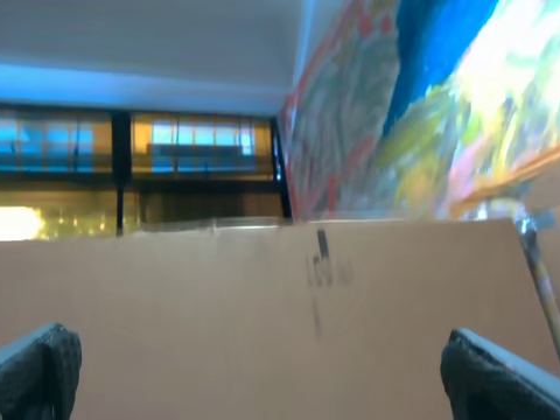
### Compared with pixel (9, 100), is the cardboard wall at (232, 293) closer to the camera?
yes

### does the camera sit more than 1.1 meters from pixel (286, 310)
no

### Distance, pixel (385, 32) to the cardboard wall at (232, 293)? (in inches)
63.2 inches

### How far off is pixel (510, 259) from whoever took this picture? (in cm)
101.4 centimeters

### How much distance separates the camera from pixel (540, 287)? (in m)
1.096 meters

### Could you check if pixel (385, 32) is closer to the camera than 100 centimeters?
no

